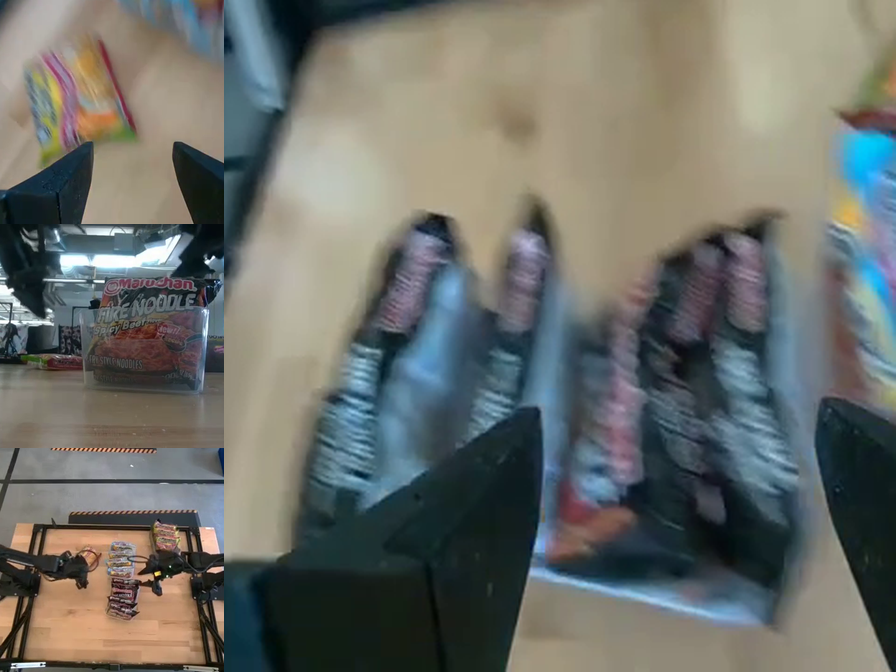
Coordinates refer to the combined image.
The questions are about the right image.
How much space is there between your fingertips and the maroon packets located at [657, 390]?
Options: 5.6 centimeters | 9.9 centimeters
9.9 centimeters
